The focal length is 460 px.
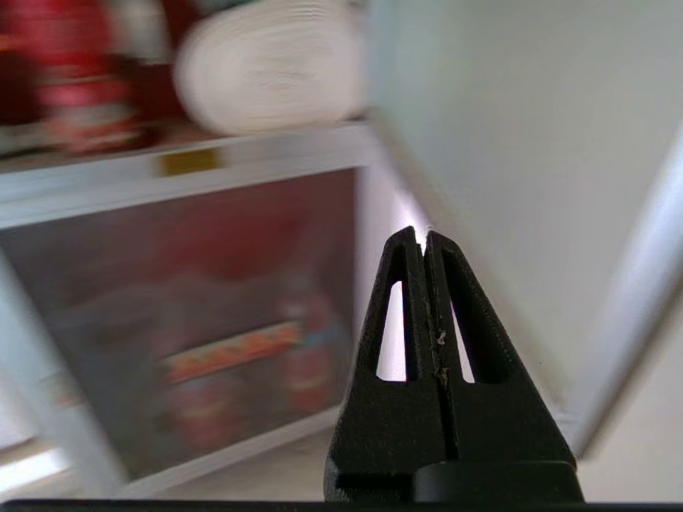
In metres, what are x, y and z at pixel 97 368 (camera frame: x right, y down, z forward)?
(-0.428, 0.198, 0.853)

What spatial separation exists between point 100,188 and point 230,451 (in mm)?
734

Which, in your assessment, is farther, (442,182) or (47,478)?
(47,478)

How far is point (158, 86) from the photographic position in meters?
0.711

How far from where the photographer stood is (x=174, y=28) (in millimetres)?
655

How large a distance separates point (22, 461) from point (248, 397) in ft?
1.901

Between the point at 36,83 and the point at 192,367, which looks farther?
the point at 192,367

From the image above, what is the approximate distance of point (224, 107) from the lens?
0.707m

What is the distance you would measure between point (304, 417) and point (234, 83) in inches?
32.20

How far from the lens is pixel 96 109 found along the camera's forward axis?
662mm

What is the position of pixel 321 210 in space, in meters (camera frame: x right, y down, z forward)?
(-0.032, -0.082, 0.833)

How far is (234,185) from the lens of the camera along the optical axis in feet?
2.442

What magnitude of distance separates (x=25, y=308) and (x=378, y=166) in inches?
23.46

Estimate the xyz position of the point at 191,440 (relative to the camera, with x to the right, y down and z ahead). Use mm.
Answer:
(-334, 415, 1066)

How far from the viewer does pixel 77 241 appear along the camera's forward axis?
2.323ft

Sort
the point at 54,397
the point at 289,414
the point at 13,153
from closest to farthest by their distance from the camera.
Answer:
the point at 13,153 < the point at 54,397 < the point at 289,414

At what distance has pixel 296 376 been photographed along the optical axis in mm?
1073

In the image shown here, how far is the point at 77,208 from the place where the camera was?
2.235 ft

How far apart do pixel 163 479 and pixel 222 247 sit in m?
0.643

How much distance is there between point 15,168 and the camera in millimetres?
650

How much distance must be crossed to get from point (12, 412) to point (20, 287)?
0.558 metres

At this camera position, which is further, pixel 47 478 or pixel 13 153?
pixel 47 478

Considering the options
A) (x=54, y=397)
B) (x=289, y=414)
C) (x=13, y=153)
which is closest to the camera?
(x=13, y=153)
